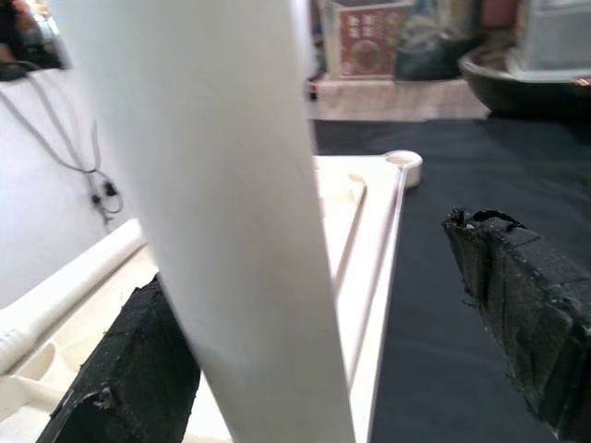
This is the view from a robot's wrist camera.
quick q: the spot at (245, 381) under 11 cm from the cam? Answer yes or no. Yes.
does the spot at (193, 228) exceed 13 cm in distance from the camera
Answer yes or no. No.
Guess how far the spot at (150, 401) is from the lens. Around 6.7 cm.
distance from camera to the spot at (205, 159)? Estimated at 5.9 cm.
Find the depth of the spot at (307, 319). About 6.9 cm from the camera.
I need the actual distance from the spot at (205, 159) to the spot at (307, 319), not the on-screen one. About 3.4 cm apart.
